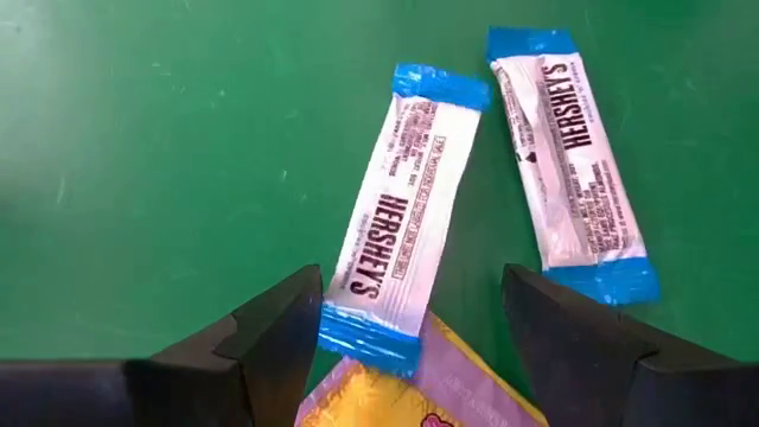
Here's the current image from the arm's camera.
How much length does the white-blue bar have (centimetres)?

roughly 9.3 centimetres

How distant is the white-blue bar at (397, 231) from the yellow packet at (403, 397) (centimetres)?

roughly 4.5 centimetres

Before the grasp: does the white-blue bar fit within a 1.3 centimetres grip aperture?

no

